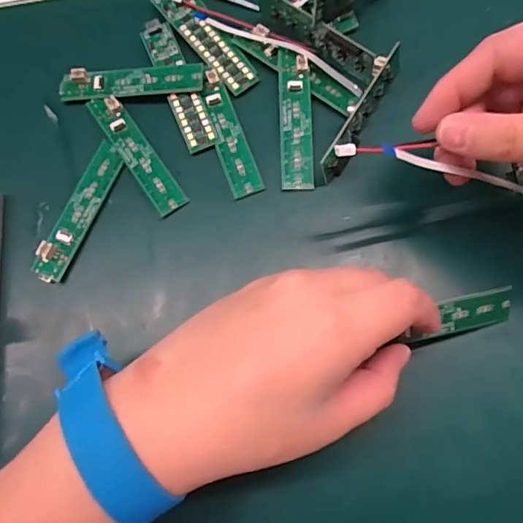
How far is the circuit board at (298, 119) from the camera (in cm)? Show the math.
Opposite edges: (293, 53), (298, 190)
Physical size ≈ 7.6 cm
Size in the image = √((298 - 293)² + (190 - 53)²) = 137 px
Focal length ≈ 480 px
Distance = focal length × physical size / size in the image = 480 × 7.6 / 137 = 26.6 cm
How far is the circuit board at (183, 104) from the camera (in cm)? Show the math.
Opposite edges: (150, 20), (206, 149)
Physical size ≈ 8.0 cm
Size in the image = √((206 - 150)² + (149 - 20)²) = 141 px
Distance = focal length × physical size / size in the image = 480 × 8.0 / 141 = 27.2 cm
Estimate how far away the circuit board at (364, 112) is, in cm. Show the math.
Opposite edges: (399, 42), (323, 180)
Physical size ≈ 8.6 cm
Size in the image = √((399 - 323)² + (180 - 42)²) = 158 px
Distance = focal length × physical size / size in the image = 480 × 8.6 / 158 = 26.1 cm
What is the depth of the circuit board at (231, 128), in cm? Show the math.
Opposite edges: (205, 70), (253, 193)
Physical size ≈ 7.4 cm
Size in the image = √((253 - 205)² + (193 - 70)²) = 132 px
Distance = focal length × physical size / size in the image = 480 × 7.4 / 132 = 26.9 cm
